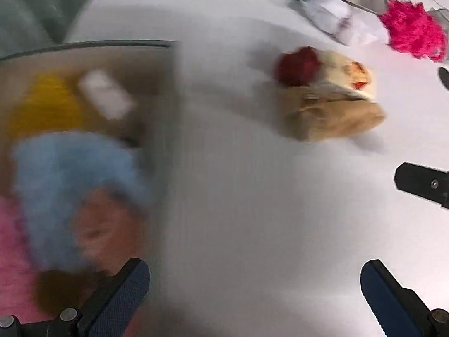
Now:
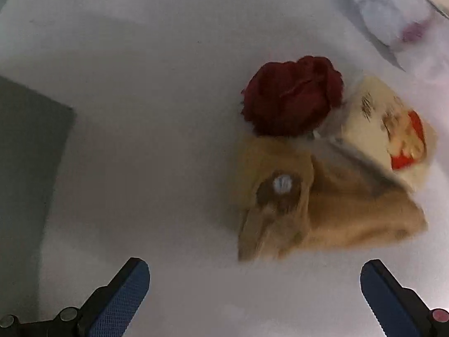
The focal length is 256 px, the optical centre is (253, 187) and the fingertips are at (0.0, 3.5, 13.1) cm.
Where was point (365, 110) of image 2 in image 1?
[332, 66]
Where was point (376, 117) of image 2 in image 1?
[339, 68]
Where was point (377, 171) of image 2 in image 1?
[348, 92]
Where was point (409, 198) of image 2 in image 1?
[370, 102]
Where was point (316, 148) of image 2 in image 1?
[316, 87]
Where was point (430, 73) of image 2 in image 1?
[359, 40]
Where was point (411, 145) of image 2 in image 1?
[360, 77]
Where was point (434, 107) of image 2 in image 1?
[369, 58]
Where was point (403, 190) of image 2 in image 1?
[365, 99]
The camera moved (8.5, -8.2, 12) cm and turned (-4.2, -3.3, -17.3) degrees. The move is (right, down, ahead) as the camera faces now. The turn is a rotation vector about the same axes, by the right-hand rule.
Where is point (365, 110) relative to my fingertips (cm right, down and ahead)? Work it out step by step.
Match in image 1: (332, 66)
Lens distortion: too large to triangulate
Estimated depth ≈ 13.8 cm
Right of the camera ≈ 6.7 cm
Down from the camera ≈ -4.6 cm
Offset = (right, down, depth) − fingertips = (6.7, -4.6, 13.8) − (0.0, 3.5, 13.1) = (6.7, -8.1, 0.7) cm
Between the fingers? no
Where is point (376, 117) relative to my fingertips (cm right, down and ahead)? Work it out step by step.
Match in image 1: (339, 68)
Lens distortion: too large to triangulate
Estimated depth ≈ 13.9 cm
Right of the camera ≈ 7.4 cm
Down from the camera ≈ -4.2 cm
Offset = (right, down, depth) − fingertips = (7.4, -4.2, 13.9) − (0.0, 3.5, 13.1) = (7.4, -7.7, 0.8) cm
Between the fingers? no
